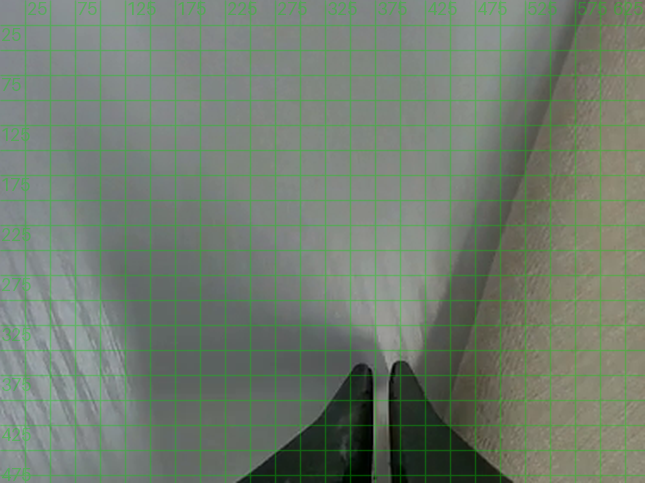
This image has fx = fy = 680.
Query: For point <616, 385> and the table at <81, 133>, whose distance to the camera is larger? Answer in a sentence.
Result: Point <616, 385> is further away.
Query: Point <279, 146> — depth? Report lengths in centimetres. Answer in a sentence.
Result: It's about 14.2 centimetres away.
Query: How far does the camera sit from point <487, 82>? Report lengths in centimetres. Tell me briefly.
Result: 14.9 centimetres.
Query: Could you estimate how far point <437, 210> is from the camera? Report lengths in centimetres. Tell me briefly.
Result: Around 14.9 centimetres.
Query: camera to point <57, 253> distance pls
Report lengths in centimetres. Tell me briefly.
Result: Depth: 13.5 centimetres.
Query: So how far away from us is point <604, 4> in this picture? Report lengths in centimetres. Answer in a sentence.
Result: Its depth is about 15.3 centimetres.
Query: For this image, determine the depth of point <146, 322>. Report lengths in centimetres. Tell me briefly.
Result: Approximately 13.9 centimetres.
